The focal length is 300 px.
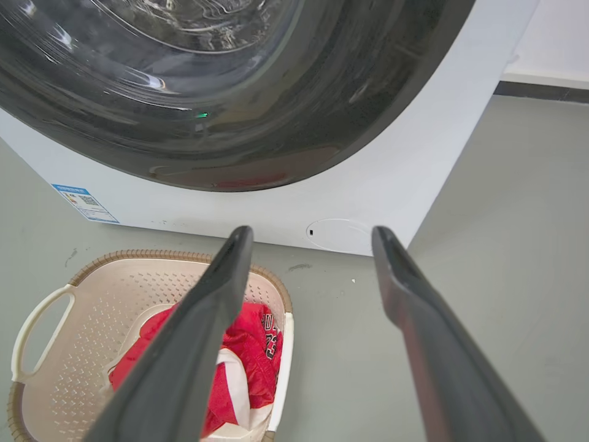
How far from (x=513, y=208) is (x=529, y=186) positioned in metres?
0.083

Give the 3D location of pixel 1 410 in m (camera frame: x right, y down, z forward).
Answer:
(-0.450, 0.292, 0.458)

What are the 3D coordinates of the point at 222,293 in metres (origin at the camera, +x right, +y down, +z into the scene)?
(-0.020, 0.020, 0.083)

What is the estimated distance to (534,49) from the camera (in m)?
0.726

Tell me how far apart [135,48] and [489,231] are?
64.2 cm

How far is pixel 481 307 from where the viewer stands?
497 mm

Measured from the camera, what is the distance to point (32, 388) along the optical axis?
0.348m

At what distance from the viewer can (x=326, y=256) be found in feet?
1.887

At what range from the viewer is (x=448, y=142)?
0.306 meters

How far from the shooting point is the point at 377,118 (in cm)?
23.8

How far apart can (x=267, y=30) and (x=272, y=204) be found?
0.803ft

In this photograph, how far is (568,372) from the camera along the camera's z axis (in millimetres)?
430

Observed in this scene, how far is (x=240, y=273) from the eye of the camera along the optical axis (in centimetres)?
9.4

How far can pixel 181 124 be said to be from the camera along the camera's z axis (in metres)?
0.319

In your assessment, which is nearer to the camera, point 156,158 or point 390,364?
point 156,158

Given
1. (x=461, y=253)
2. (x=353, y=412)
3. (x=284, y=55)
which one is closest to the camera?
(x=284, y=55)

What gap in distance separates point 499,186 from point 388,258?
69.6cm

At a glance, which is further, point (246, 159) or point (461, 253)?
point (461, 253)

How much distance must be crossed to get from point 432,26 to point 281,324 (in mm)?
400

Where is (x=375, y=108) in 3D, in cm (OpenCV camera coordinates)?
(6.3, -8.8, 23.4)

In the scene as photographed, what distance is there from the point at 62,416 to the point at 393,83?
50.9cm

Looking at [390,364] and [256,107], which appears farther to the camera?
[390,364]

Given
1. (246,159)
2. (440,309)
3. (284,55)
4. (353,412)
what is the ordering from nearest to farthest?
(440,309), (284,55), (246,159), (353,412)
